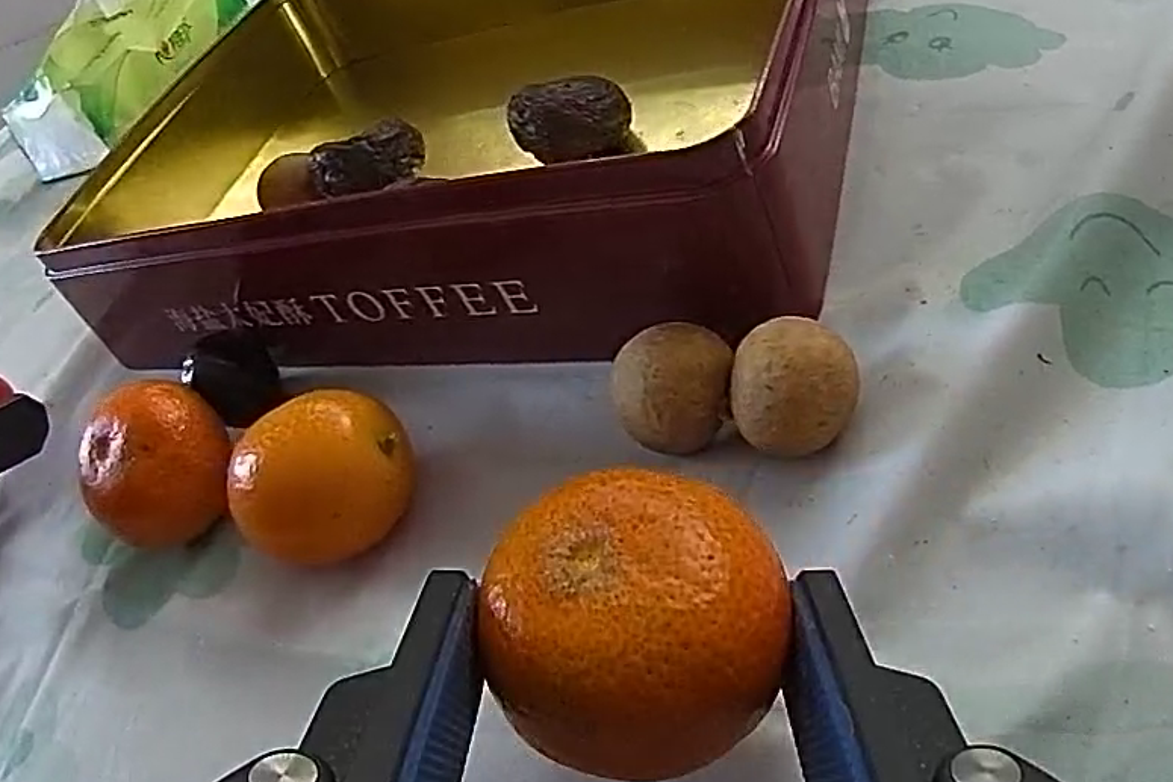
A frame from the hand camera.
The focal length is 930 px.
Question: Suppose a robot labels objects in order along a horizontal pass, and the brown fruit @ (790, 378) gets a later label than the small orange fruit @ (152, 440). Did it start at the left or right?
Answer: left

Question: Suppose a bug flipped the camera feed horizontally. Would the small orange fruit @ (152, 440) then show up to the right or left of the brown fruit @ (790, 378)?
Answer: right

